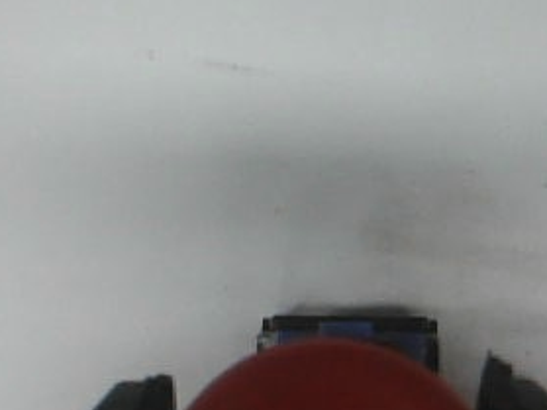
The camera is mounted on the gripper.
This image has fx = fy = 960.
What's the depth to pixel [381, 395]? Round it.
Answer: approx. 10 centimetres
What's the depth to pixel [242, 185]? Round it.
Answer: approx. 18 centimetres
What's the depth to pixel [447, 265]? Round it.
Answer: approx. 18 centimetres
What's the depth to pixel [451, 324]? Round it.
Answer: approx. 18 centimetres
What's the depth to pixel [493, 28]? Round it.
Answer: approx. 19 centimetres
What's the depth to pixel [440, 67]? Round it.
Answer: approx. 19 centimetres
